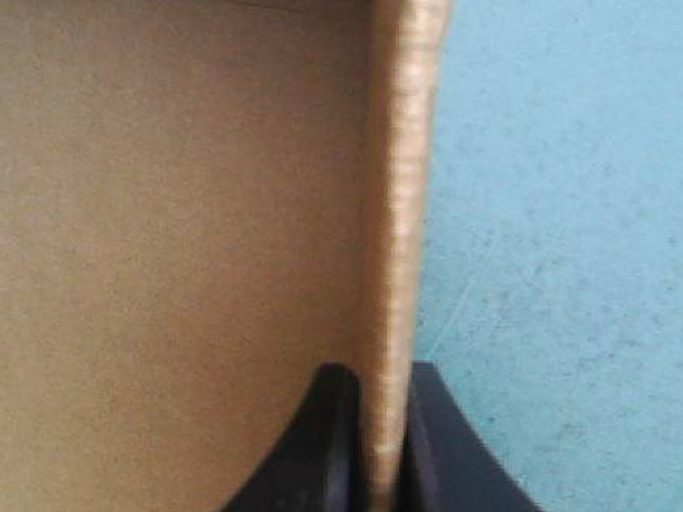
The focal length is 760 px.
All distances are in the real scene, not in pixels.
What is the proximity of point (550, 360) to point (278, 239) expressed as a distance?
89 millimetres

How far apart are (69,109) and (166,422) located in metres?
0.070

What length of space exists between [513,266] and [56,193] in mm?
119

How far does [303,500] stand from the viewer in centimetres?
8.3

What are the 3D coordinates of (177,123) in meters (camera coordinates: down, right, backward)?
(-0.028, -0.035, -0.163)

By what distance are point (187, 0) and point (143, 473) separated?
0.335ft

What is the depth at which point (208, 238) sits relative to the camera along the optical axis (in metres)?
0.167

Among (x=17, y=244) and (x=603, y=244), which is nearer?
(x=17, y=244)

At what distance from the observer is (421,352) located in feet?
0.694

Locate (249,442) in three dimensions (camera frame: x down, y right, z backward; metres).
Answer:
(0.041, -0.020, -0.171)

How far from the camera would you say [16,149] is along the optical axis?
0.540ft

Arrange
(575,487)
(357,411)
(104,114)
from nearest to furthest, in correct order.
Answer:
1. (357,411)
2. (104,114)
3. (575,487)

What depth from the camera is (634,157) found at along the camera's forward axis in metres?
0.212

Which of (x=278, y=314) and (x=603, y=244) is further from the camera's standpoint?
(x=603, y=244)

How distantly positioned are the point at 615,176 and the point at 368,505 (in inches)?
5.68

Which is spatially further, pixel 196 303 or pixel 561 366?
pixel 561 366

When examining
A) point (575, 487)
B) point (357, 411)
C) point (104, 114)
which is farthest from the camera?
point (575, 487)

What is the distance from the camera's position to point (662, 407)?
20.9 cm

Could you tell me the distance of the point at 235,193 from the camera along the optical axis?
16.6cm

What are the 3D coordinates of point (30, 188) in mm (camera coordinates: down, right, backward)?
(-14, -66, -166)

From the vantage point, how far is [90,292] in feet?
0.553

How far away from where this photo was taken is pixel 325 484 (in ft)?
0.282
